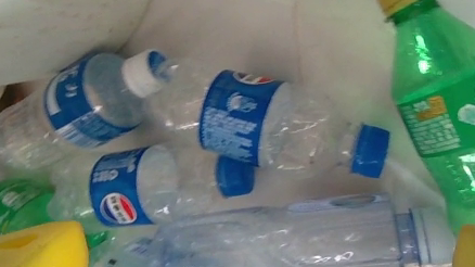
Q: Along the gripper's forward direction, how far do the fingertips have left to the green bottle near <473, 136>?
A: Around 10.0 centimeters.
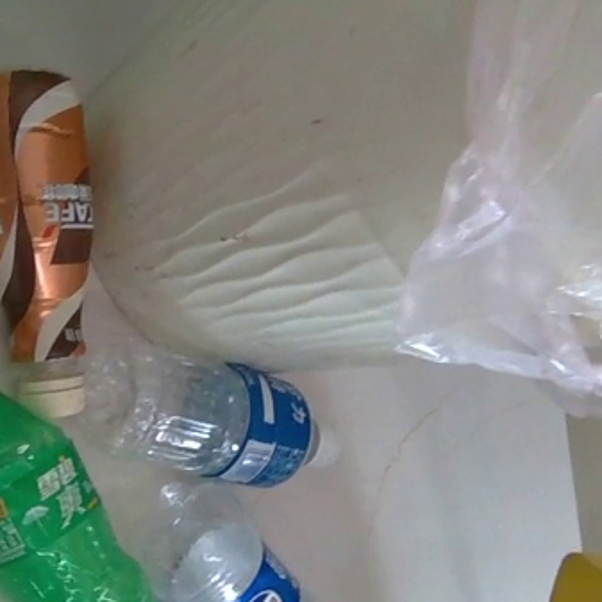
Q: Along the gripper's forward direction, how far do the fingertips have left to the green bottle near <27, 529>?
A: Around 15.6 centimeters.
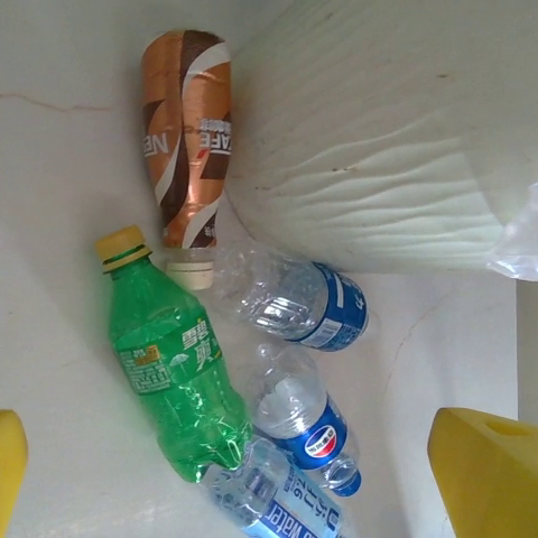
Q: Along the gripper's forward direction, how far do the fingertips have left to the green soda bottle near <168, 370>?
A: Around 13.2 centimeters.
